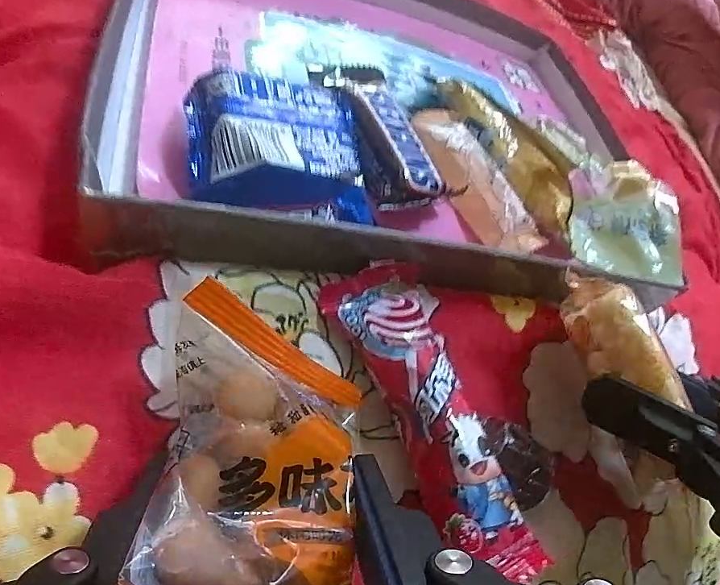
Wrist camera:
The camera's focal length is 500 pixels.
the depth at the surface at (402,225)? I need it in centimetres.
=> 20.1 cm
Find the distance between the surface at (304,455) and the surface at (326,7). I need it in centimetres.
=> 27.2 cm
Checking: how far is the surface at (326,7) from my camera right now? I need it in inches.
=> 10.7 in
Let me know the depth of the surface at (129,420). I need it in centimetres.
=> 11.9 cm
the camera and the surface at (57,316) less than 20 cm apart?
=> Yes
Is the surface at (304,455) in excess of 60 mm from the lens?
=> Yes
